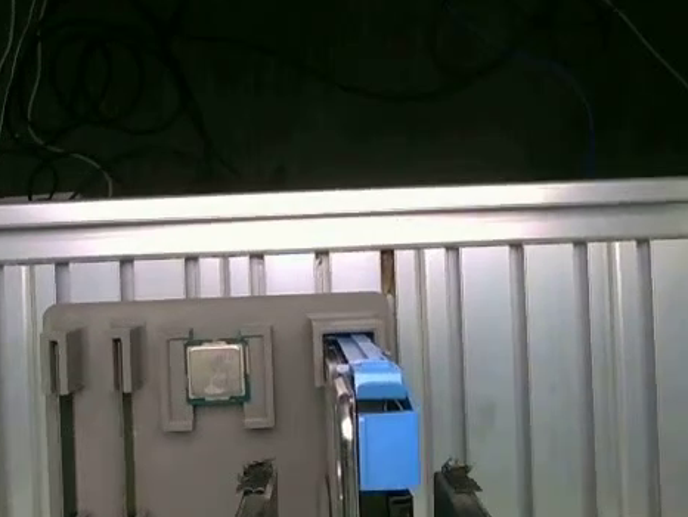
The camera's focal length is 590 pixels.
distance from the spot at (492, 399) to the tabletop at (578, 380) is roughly 5.5 cm
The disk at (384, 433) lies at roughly 20.0 cm from the camera.
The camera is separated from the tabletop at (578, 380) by 36.8 cm.
